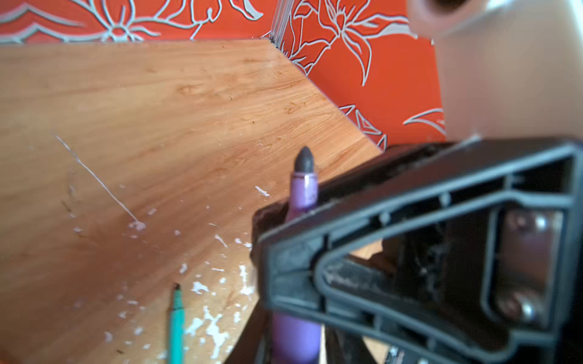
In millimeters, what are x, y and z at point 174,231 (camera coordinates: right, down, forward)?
(-163, 71, 272)

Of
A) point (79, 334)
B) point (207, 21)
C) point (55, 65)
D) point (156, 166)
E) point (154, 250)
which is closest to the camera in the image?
point (79, 334)

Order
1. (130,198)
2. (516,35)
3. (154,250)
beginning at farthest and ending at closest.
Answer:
(130,198) > (154,250) > (516,35)

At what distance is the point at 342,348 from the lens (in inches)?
2.48

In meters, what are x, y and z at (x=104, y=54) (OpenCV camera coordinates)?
(-0.361, -0.212, 0.384)

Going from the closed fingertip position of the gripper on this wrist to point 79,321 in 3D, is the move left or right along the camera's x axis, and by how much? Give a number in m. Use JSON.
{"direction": "left", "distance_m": 0.211}

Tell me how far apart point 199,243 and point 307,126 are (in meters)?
0.344

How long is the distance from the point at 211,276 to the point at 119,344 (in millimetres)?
95

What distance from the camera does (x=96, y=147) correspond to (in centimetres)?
29.0

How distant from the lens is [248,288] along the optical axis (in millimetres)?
271

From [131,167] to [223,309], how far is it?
226 mm

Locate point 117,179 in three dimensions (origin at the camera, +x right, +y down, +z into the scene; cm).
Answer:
(-24.4, 0.6, 27.9)

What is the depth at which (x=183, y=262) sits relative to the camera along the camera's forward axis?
0.257 metres

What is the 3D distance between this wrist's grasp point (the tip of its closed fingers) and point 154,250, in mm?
239

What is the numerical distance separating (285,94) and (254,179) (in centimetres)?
28.2

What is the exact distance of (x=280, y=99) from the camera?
0.527m

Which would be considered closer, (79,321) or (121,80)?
(79,321)

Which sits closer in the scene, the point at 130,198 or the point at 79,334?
the point at 79,334

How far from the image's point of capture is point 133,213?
26.5cm

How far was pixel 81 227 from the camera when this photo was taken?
0.237m

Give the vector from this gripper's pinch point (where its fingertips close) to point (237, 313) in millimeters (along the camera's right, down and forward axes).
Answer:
(-72, 109, 158)

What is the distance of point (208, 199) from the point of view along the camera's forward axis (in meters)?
0.314

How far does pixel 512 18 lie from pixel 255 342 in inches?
4.83

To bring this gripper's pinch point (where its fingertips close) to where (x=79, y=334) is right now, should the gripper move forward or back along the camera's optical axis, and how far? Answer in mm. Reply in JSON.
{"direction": "forward", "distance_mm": 101}

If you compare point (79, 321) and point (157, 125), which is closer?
point (79, 321)

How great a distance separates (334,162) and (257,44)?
1.428 ft

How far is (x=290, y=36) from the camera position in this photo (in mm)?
717
